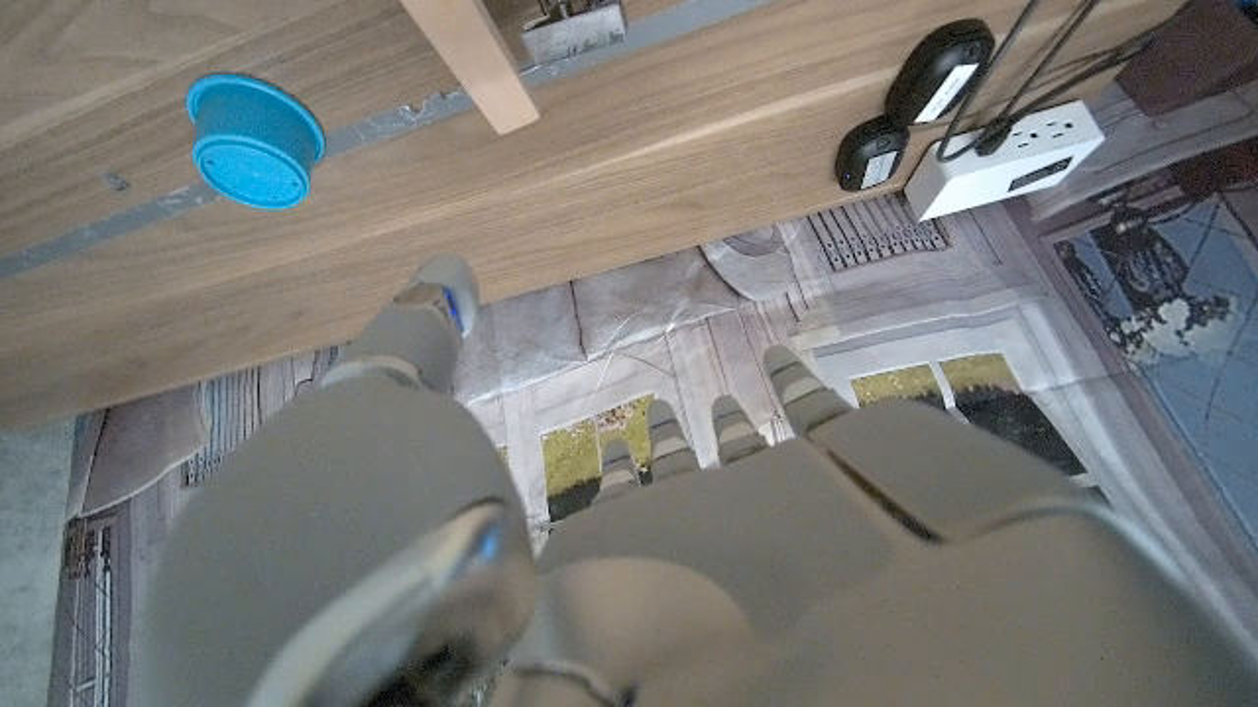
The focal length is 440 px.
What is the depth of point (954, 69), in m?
0.337
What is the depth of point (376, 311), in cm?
54.9
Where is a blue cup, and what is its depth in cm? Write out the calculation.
Pixel: (260, 134)
Endpoints: (227, 195), (270, 85)
Apparent size = sqrt((270 - 227)^2 + (195 - 85)^2) = 118 px
Physical size: about 7.4 cm
Depth = focal length * physical size / apparent size = 440 * 7.4 / 118 = 27.6 cm
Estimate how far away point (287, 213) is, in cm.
38.4
